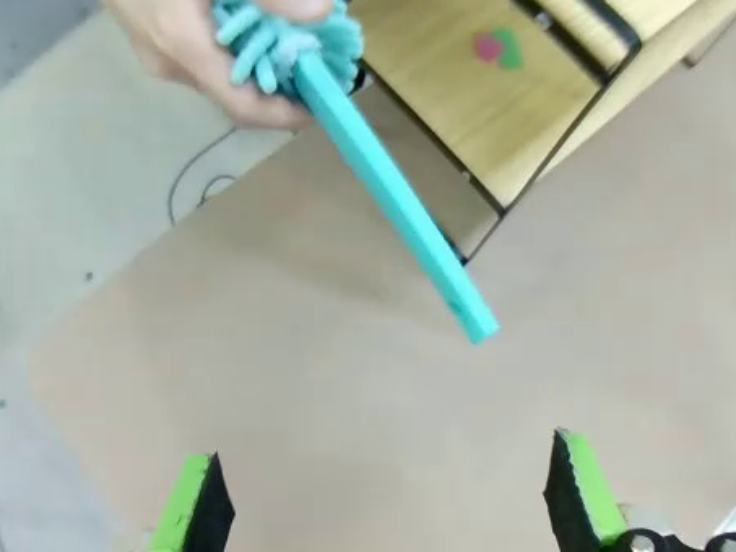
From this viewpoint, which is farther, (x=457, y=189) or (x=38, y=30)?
(x=38, y=30)

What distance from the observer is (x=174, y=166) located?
5.049ft

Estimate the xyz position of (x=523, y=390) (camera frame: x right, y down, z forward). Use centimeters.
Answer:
(14.6, 10.6, 53.1)

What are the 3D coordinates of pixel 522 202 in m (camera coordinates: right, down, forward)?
(0.154, -0.074, 0.572)

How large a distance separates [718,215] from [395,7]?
0.427 meters

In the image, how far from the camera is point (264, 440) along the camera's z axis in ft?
1.671

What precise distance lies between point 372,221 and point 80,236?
121.8 cm

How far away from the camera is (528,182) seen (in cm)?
40.5

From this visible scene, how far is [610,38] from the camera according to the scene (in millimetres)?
214

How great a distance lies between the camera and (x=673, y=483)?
0.517 m

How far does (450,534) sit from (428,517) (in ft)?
0.091

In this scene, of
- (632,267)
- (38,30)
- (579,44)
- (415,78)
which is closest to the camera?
(579,44)

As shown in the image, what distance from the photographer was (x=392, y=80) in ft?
1.356

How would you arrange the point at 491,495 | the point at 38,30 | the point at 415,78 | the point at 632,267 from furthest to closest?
the point at 38,30, the point at 632,267, the point at 491,495, the point at 415,78

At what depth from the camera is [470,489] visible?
0.509 meters

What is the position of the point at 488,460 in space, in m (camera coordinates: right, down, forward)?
(0.111, 0.168, 0.516)

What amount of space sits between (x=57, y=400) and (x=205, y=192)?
1082 millimetres

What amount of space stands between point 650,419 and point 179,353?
1.512 feet

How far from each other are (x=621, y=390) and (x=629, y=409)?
22mm

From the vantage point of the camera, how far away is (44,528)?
50.41 inches

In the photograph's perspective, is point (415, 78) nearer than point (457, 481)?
Yes

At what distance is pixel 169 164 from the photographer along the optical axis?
5.047ft

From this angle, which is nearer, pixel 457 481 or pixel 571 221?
pixel 457 481
